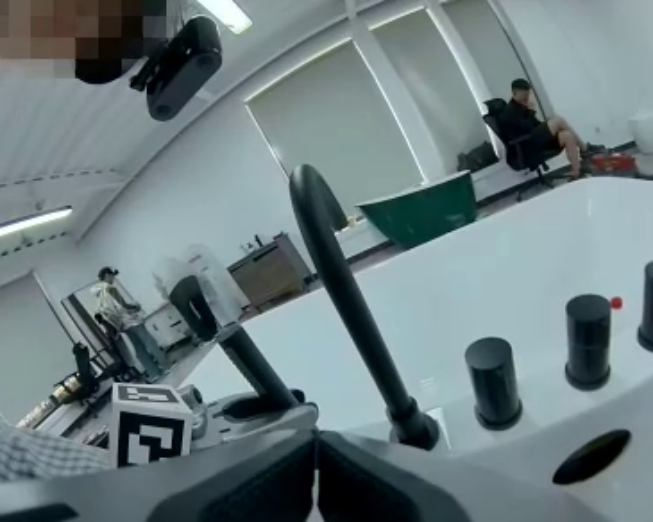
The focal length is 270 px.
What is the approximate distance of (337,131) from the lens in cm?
315.4

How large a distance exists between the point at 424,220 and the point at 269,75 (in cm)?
253.1

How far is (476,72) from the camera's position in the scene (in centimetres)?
257.3

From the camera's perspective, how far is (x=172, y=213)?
3527mm

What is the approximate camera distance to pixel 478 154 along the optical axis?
111.29 inches

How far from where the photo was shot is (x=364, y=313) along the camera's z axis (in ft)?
0.65

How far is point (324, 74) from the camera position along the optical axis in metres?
2.97

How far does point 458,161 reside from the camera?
2.99 meters

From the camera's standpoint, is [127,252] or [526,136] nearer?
[526,136]

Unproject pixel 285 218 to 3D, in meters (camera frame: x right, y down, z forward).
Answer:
(-0.523, -0.545, 3.416)

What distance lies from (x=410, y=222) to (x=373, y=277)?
6.477 feet

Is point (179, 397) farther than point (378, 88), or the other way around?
point (378, 88)

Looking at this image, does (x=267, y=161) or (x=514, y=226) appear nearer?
(x=514, y=226)

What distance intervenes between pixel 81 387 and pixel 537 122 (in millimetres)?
6241

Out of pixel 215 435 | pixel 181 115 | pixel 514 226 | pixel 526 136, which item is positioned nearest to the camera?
pixel 215 435

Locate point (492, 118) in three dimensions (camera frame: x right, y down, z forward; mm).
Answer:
(1727, -1525, 2453)

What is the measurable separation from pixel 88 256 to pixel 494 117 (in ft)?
20.06

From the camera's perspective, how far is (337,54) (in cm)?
288.2

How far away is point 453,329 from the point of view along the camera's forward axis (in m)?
0.49

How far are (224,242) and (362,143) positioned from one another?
2198 millimetres

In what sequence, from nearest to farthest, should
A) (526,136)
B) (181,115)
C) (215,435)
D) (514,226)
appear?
1. (215,435)
2. (514,226)
3. (526,136)
4. (181,115)

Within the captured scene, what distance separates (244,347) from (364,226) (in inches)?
124.80

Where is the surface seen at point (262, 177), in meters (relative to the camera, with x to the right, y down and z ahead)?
(-0.805, -1.065, 3.315)
